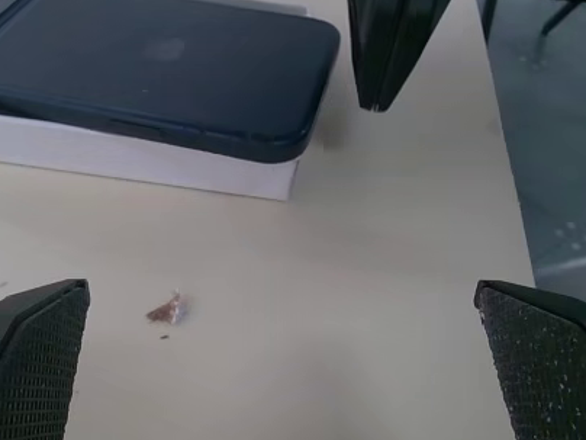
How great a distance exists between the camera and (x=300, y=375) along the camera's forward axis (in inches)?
5.81

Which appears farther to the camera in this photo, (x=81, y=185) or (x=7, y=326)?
(x=81, y=185)

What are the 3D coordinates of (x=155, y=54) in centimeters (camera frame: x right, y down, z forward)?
(-4.6, -5.5, 19.1)

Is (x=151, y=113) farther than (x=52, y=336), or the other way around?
(x=151, y=113)

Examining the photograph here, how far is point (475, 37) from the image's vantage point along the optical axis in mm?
292

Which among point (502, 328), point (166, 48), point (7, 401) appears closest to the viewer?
point (7, 401)

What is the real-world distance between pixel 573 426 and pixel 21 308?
75 millimetres

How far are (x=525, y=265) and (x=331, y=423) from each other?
0.302ft

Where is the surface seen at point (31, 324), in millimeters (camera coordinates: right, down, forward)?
(-34, 14, 71)

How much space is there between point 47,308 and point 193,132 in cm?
9.8

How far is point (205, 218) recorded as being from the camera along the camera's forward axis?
0.186 m

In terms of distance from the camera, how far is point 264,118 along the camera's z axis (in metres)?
0.174

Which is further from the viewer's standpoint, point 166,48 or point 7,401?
point 166,48

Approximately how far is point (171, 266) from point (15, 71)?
0.081 m

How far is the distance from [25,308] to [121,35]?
5.74 inches

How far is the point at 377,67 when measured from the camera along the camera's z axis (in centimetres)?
17.4

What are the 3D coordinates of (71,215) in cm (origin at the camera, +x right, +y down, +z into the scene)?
(-7.1, -0.2, 17.8)

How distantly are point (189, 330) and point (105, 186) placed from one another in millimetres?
64

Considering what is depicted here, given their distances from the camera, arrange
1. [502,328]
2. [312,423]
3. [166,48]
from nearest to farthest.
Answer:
1. [502,328]
2. [312,423]
3. [166,48]

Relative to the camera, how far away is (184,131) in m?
0.169

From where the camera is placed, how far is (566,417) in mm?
78

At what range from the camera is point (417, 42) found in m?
0.172

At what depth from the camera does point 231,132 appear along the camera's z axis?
169mm
